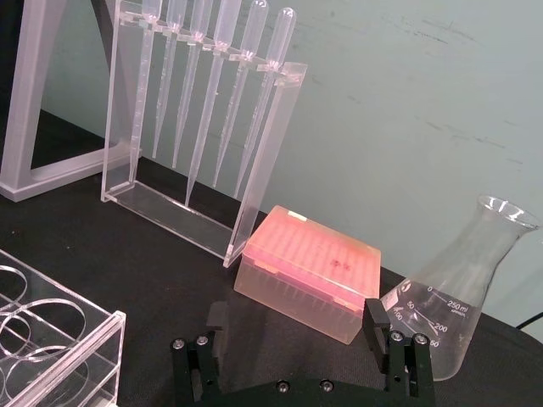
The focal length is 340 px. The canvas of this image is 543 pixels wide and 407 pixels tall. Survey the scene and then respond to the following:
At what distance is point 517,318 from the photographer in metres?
0.719

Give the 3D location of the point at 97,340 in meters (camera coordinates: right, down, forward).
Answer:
(-0.073, 0.057, 0.139)

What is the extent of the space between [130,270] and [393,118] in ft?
1.714

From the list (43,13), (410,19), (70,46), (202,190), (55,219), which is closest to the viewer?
(43,13)

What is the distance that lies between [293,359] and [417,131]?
49.9 centimetres

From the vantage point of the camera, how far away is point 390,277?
39.5cm

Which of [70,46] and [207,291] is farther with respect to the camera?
[70,46]

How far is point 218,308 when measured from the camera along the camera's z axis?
6.18 inches

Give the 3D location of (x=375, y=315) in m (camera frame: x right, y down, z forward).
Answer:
(0.047, 0.051, 0.151)

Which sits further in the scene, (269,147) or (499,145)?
(499,145)

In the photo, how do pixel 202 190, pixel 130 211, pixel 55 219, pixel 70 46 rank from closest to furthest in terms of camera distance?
1. pixel 55 219
2. pixel 130 211
3. pixel 202 190
4. pixel 70 46

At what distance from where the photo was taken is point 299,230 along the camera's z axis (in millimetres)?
316

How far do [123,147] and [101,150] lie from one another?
0.295 ft

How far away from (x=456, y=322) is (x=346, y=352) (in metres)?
0.088

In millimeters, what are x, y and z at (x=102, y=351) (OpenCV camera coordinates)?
(-82, 71, 160)

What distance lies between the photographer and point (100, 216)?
12.71 inches

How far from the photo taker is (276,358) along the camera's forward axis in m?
0.252

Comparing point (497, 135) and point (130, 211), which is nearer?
point (130, 211)

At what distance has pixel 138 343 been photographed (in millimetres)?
228

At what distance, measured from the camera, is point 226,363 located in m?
0.237

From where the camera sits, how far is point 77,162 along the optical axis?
1.187 ft

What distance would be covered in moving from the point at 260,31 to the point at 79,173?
0.244 metres

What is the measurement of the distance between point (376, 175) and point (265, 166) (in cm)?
43.3
